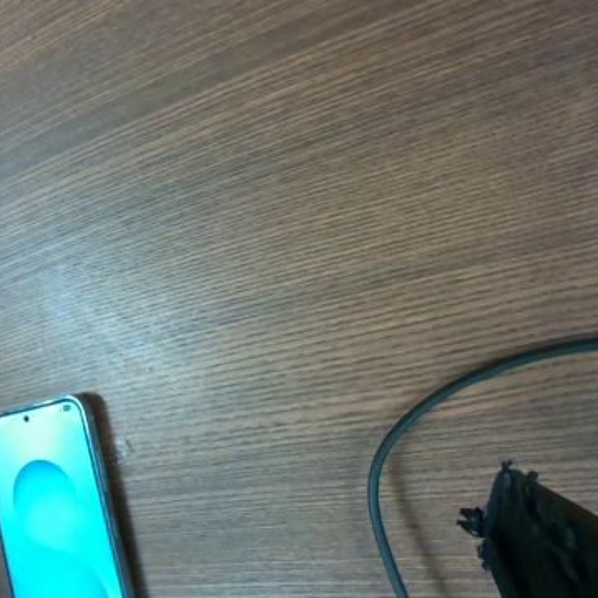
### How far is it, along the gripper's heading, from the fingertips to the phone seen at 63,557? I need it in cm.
About 10.8 centimeters.

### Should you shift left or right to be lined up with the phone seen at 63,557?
It's left for the phone seen at 63,557.

